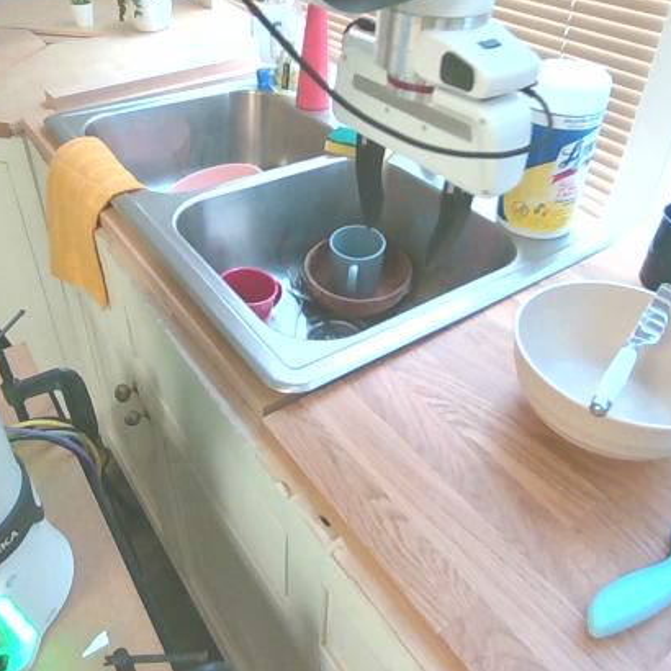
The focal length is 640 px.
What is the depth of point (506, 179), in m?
0.483
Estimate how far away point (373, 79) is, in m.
0.553
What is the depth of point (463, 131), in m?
0.490
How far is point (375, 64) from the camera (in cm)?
54.1
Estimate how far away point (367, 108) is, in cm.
56.9
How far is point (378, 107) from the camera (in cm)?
55.6
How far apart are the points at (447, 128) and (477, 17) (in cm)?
8.2
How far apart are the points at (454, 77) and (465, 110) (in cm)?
2.8
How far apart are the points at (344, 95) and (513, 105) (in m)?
0.175
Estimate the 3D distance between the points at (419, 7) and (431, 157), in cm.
11.9
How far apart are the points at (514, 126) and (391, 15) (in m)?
0.122
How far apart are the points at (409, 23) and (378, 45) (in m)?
0.040
